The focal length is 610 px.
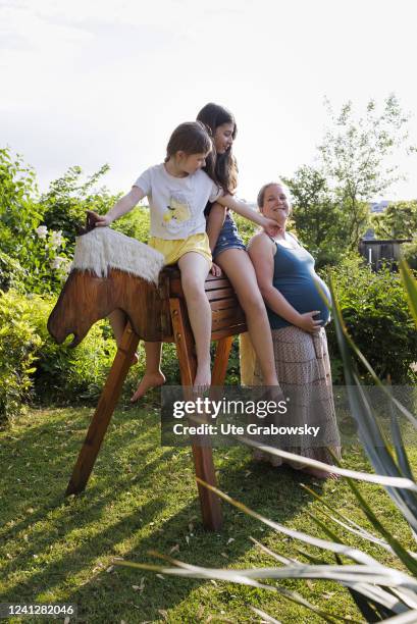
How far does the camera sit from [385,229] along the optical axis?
96.0 ft

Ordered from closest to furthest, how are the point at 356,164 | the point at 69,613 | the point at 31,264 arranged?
the point at 69,613, the point at 31,264, the point at 356,164

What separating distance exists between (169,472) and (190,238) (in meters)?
1.64

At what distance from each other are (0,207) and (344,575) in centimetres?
629

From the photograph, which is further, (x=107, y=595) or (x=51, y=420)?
(x=51, y=420)

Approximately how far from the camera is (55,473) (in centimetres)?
407

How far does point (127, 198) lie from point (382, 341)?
3.31m

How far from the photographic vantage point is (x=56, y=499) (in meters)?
3.64

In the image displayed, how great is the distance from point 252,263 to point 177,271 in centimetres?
71

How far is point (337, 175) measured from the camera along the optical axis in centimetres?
2573

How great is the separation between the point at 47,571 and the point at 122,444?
5.86 ft

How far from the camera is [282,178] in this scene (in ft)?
83.3

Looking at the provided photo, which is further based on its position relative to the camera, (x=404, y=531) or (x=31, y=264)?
(x=31, y=264)

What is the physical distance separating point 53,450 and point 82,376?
1.41m

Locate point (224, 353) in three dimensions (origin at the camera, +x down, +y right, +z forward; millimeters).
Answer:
(293, 116, 4309)

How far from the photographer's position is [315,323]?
3.87 metres

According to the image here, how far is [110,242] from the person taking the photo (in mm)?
3178

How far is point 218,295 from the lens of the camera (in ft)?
11.8

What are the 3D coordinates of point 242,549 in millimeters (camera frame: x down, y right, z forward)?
(1179, 167, 3018)

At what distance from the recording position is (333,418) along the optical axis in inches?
156

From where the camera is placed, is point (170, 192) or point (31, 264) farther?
point (31, 264)

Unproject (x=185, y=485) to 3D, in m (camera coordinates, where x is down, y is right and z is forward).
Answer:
(1.10, -0.15, 3.85)

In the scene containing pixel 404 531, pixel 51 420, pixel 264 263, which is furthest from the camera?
pixel 51 420
